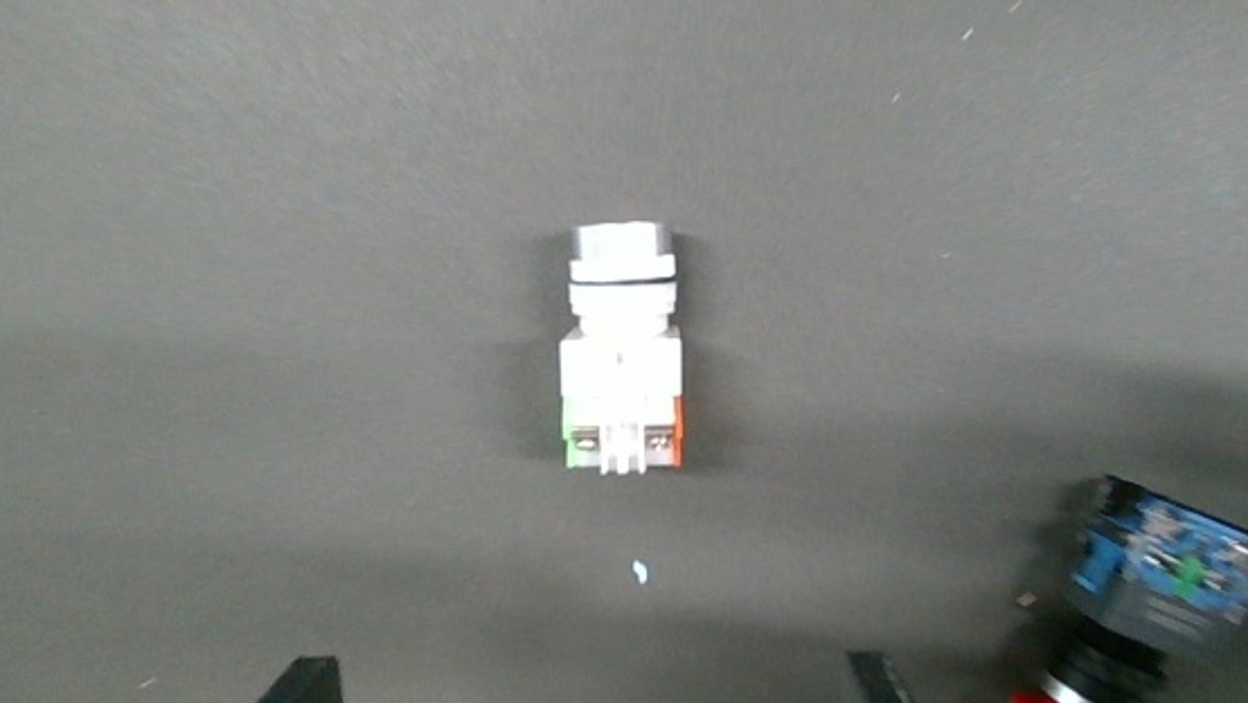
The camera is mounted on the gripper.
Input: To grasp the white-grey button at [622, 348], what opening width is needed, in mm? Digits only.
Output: 30
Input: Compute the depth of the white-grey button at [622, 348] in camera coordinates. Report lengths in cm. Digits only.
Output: 21.7
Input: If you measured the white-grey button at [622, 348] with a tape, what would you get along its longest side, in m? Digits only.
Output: 0.063
